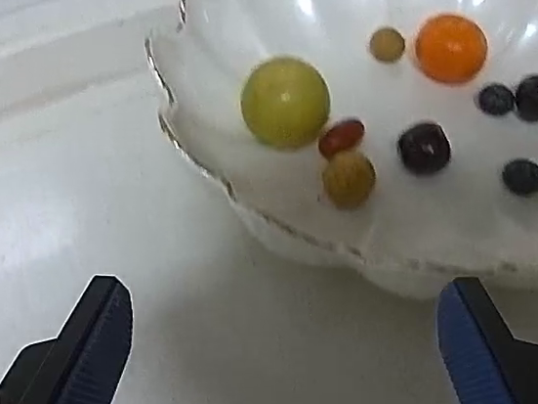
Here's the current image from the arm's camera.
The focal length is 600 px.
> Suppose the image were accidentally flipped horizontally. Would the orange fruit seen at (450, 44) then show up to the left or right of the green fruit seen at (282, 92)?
left
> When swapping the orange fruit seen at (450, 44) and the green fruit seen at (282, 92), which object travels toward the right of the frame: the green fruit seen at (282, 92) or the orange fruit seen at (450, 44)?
the green fruit
